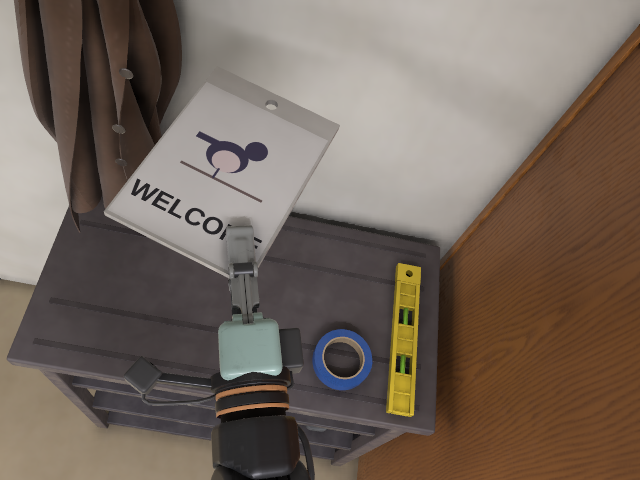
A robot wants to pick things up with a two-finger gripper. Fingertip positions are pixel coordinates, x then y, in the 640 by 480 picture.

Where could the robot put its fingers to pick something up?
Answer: [[314, 339], [331, 352]]

